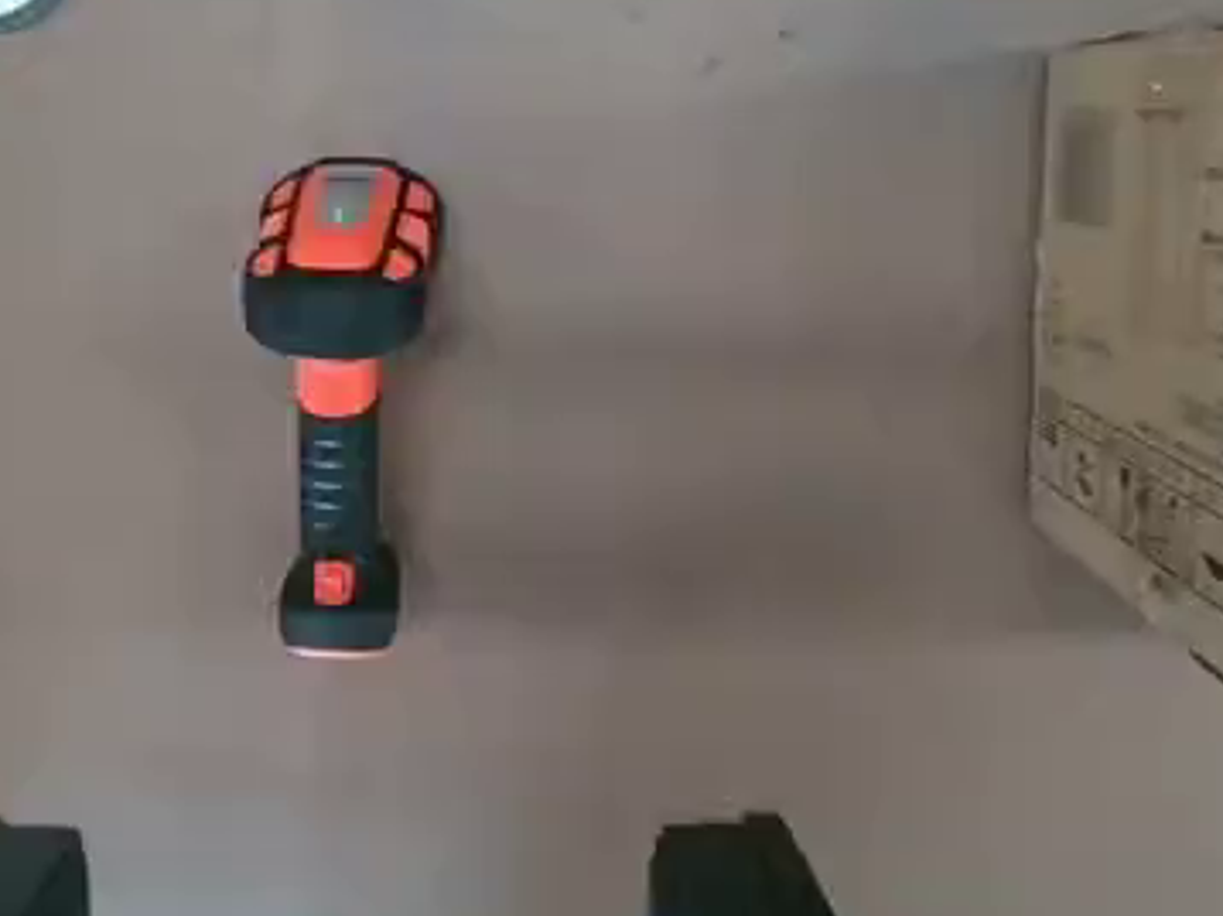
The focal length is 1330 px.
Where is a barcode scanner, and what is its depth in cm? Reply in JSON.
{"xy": [339, 268], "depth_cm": 47.4}
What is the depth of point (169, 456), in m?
0.591
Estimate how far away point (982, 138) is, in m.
0.540
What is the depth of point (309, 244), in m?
0.483
